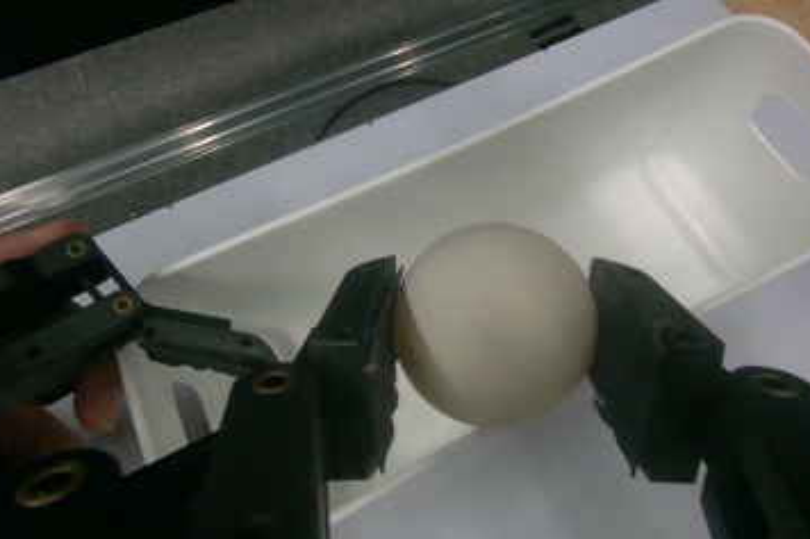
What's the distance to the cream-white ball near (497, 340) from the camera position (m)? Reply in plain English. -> The camera sees the cream-white ball near (497, 340) at a depth of 0.087 meters.
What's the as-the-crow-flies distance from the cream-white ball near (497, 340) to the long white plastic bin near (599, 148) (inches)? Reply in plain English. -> Measured point to point, the cream-white ball near (497, 340) and the long white plastic bin near (599, 148) are 7.5 inches apart.
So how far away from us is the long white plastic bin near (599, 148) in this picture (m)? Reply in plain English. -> The distance from the camera to the long white plastic bin near (599, 148) is 0.249 meters.
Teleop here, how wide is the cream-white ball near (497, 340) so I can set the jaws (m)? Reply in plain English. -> The real width of the cream-white ball near (497, 340) is roughly 0.038 meters.
